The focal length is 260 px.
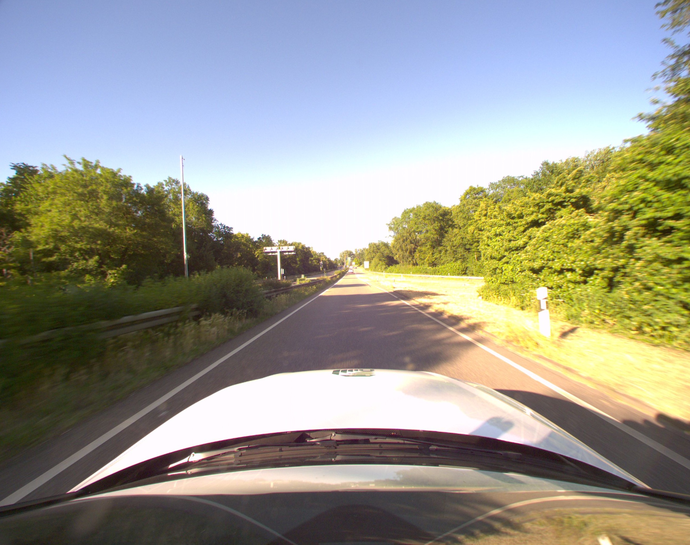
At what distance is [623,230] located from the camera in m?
6.54

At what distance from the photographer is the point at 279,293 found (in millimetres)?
13846

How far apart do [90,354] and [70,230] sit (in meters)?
16.0

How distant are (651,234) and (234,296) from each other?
12.3 meters

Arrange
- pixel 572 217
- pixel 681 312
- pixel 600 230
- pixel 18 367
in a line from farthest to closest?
pixel 572 217 > pixel 600 230 > pixel 681 312 > pixel 18 367

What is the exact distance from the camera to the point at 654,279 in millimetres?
5700

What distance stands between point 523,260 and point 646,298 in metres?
6.87

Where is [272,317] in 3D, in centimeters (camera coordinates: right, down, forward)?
(-276, 162, 919)

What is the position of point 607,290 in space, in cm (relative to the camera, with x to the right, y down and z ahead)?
(826, 61, 828)

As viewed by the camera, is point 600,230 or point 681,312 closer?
point 681,312

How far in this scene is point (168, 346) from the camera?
16.3 feet

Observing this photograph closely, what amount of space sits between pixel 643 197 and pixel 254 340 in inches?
363

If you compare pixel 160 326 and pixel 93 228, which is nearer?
pixel 160 326

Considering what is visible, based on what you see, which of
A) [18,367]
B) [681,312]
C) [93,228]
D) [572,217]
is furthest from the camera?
[93,228]

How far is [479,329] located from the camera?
646cm

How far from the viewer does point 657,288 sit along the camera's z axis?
5.54 m

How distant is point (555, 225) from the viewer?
10.5 meters

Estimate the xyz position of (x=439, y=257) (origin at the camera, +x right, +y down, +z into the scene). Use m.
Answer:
(24.89, -3.82, 71.97)

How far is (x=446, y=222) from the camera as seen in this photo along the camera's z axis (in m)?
74.3

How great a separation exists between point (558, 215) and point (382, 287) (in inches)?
642

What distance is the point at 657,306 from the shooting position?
561 centimetres

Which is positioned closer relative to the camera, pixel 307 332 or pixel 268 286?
pixel 307 332

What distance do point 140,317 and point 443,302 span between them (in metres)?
11.4
